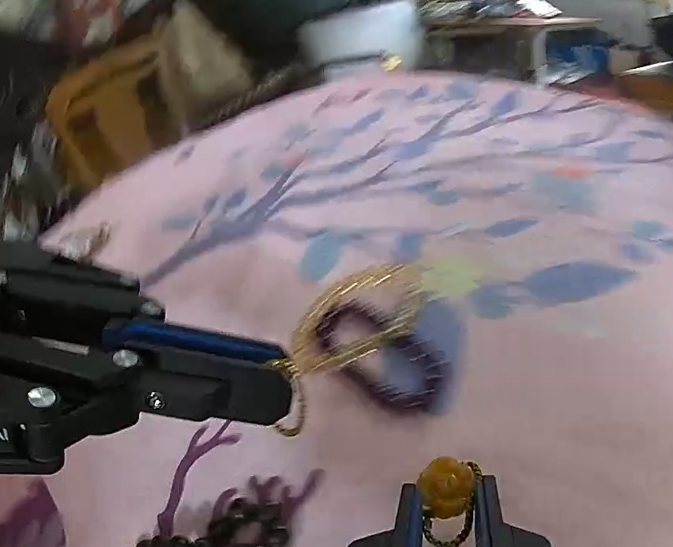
Query: What's the camera depth reading for pixel <423, 446>? Measure in cm.
Result: ~14.9 cm.
Query: i need the depth for pixel <513, 341>
Measure in cm.
Result: ~17.5 cm.
Query: Could you check if pixel <66, 490> is closer to the camera than 10 cm? Reply YES or NO.
Result: NO.
Query: Estimate how far from the lens pixel <653, 295> is. Measure in cm.
Result: ~17.5 cm.
Query: Checking: how far is pixel <66, 490> from pixel <653, 295>? Measure in cm.
Result: ~27.7 cm.
Query: What's the range from the camera to pixel <362, 338>? Measure in cm.
Result: ~20.2 cm.
